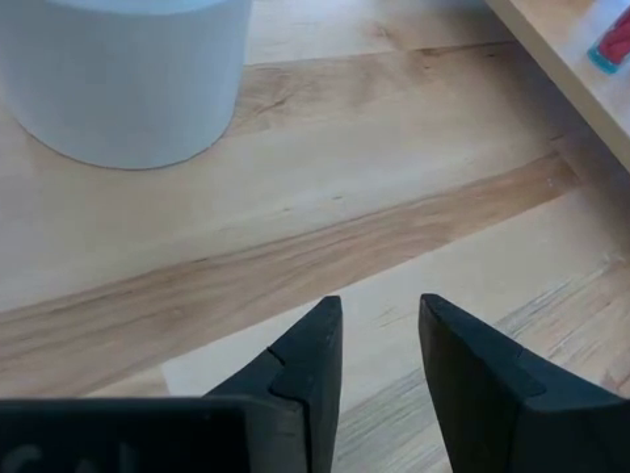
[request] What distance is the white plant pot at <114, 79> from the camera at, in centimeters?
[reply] 13.6
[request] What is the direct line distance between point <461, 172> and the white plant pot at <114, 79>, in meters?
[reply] 0.173
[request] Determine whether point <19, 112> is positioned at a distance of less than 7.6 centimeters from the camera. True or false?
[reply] False
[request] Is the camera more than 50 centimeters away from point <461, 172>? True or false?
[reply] False
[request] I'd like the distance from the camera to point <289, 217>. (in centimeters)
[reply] 18.7
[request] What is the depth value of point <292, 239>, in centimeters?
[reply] 18.2
